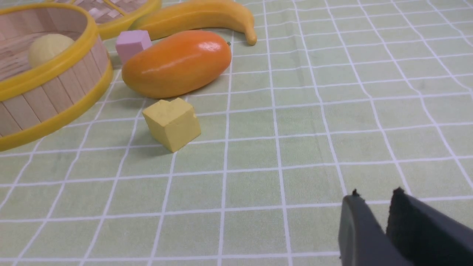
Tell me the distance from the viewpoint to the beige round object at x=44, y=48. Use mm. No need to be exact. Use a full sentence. The estimated depth of the beige round object at x=44, y=48 from the camera is 371 mm.
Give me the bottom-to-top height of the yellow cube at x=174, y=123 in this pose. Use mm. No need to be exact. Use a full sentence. In this pose, the height of the yellow cube at x=174, y=123 is 34 mm.
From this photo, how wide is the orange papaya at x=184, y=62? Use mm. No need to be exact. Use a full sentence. A gripper closing on the orange papaya at x=184, y=62 needs an opening of about 64 mm.
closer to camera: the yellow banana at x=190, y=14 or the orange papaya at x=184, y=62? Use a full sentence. Of the orange papaya at x=184, y=62 and the yellow banana at x=190, y=14, the one nearer the lens is the orange papaya.
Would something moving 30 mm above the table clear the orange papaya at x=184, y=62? nope
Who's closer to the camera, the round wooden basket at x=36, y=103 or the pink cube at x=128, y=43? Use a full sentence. Comparing how far the round wooden basket at x=36, y=103 and the pink cube at x=128, y=43 are from the camera, the nearer is the round wooden basket.
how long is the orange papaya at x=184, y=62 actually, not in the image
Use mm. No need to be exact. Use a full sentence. At its longest, the orange papaya at x=184, y=62 measures roughly 119 mm.
